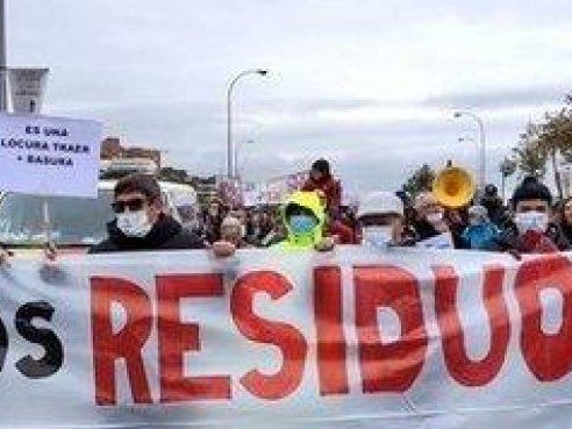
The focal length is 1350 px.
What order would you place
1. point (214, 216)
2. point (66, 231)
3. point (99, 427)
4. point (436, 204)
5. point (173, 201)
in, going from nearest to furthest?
point (99, 427) → point (436, 204) → point (66, 231) → point (173, 201) → point (214, 216)

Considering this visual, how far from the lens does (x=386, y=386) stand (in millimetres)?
5166

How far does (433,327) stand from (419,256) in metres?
0.29

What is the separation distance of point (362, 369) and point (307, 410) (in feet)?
0.88

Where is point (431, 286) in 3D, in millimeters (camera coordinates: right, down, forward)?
(569, 281, 5321)

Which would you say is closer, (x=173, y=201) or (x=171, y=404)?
(x=171, y=404)

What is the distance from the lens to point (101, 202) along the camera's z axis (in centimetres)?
1128

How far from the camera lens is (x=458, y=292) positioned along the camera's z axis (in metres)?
5.31

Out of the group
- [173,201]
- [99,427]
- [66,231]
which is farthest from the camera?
[173,201]

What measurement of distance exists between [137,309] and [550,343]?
159cm

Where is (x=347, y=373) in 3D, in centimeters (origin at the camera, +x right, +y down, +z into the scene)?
(23, 60, 518)

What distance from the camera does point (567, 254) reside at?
5349 millimetres

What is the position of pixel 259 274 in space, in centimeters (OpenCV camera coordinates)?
(-10, 23, 525)

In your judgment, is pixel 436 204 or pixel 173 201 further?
pixel 173 201

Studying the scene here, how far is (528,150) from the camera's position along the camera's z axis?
65.4 metres

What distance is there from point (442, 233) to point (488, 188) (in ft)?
25.4

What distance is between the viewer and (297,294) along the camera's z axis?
525 centimetres

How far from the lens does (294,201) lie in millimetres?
6484

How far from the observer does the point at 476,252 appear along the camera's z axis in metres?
5.37

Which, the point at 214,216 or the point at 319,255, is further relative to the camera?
the point at 214,216

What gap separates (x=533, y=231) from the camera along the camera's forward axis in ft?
22.8

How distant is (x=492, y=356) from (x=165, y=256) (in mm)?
1310

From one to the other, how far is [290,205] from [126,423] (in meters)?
1.74
